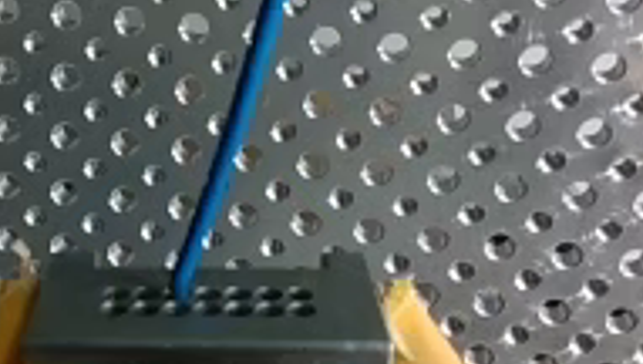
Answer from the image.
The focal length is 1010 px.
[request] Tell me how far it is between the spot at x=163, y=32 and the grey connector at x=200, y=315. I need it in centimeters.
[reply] 19.1 cm
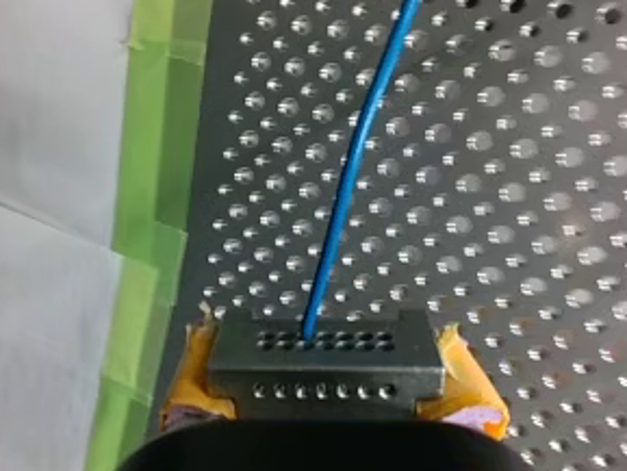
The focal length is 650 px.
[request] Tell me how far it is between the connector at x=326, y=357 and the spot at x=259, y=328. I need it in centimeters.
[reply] 1.8 cm
